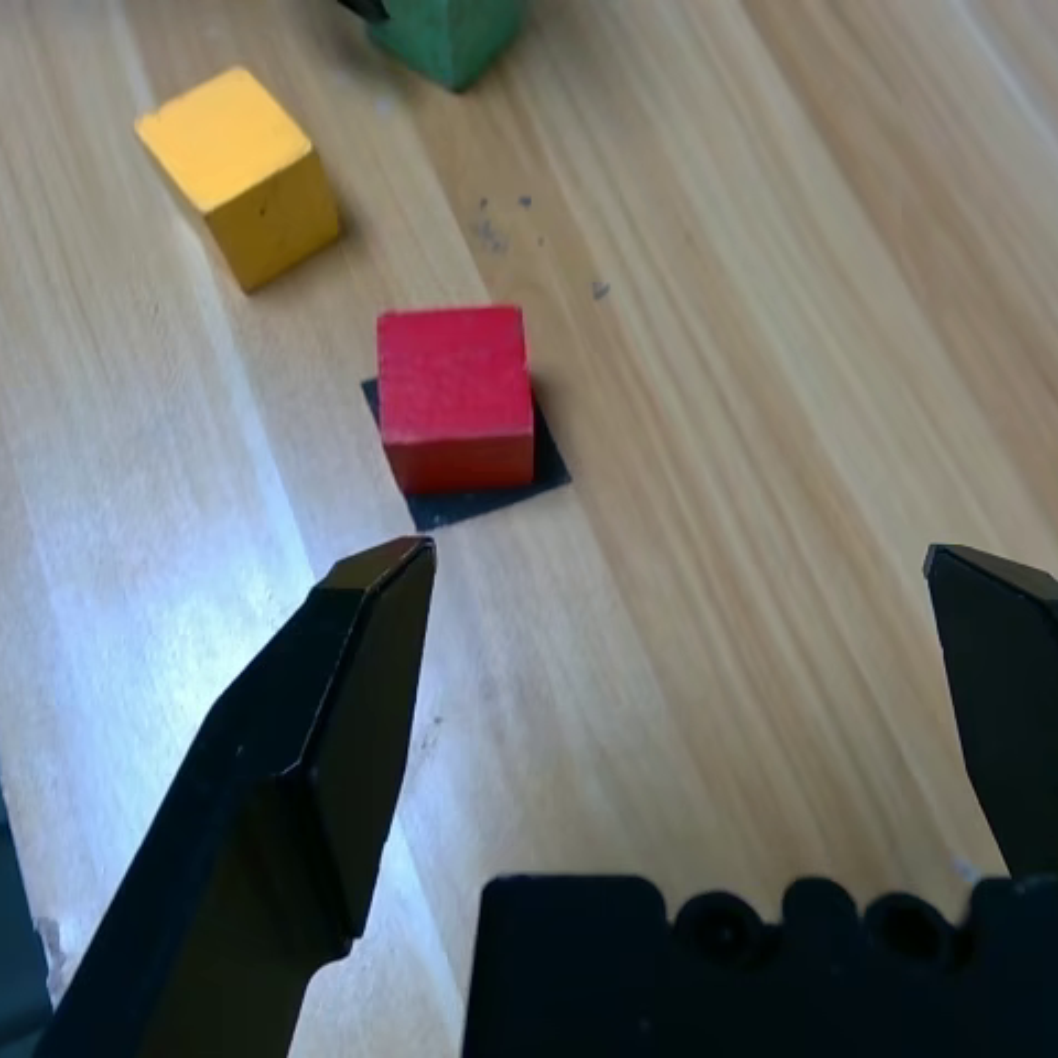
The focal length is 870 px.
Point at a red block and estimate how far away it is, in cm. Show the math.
Location: (452, 397)
Endpoints: (450, 310), (462, 490)
Apparent span = √((462 − 450)² + (490 − 310)²) = 180 px
True span ≈ 5.2 cm
Depth = focal length × true span / apparent span = 870 × 5.2 / 180 = 25.1 cm
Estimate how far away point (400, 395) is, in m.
0.228
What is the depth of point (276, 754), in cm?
8.1
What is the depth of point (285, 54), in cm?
30.8
